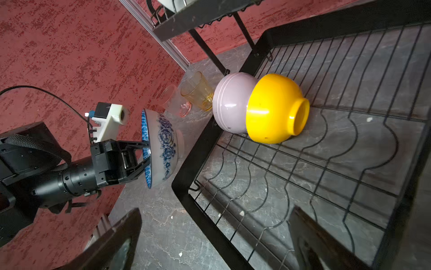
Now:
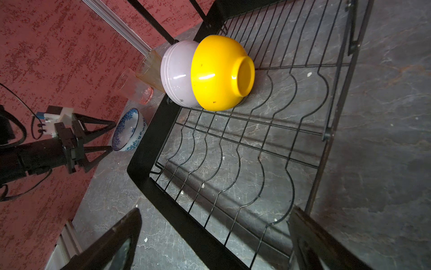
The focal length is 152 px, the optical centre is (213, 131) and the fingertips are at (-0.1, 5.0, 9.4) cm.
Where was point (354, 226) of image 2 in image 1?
out of view
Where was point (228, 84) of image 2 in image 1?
[284, 124]
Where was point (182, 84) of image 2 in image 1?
[232, 113]
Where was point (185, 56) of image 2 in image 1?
[239, 90]
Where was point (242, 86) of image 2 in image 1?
[297, 125]
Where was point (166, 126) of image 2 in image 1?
[208, 147]
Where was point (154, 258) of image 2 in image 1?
out of view
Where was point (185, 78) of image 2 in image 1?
[236, 108]
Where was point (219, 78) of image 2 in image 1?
[276, 117]
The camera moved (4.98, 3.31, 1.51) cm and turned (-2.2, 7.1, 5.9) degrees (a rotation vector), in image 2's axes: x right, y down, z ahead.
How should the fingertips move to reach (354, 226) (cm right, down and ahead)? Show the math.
In image 1: out of view, so can't triangulate
Depth by eye ≈ 14.8 cm
Right of the camera ≈ 13.9 cm
Down from the camera ≈ 8.7 cm
From the fingertips = (right, down, depth) − fingertips = (13.9, 8.7, 14.8) − (-0.1, 5.0, 9.4) = (14.0, 3.7, 5.4) cm
Between the fingers? no
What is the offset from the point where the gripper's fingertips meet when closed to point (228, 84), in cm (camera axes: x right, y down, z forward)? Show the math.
In image 1: (284, 124)
Lens distortion: small
Corrected for the turn = (284, 124) rotated by (2.2, -7.1, -5.9) degrees = (261, 113)
Shift in x = 261 − 228 = 33 px
Pixels from centre = 261 − 213 = 48 px
Depth = (focal length × move right − pixels from centre × move ahead) / shift = (152 × 4.98 − 48 × 1.51) / 33 = (756.96 − 72.48) / 33 = 684.48 / 33 = 20.7 cm
Right of the camera ≈ 2.1 cm
Down from the camera ≈ -5.9 cm
From the fingertips = (right, down, depth) − fingertips = (2.1, -5.9, 20.7) − (-0.1, 5.0, 9.4) = (2.2, -10.9, 11.3) cm
Between the fingers? no
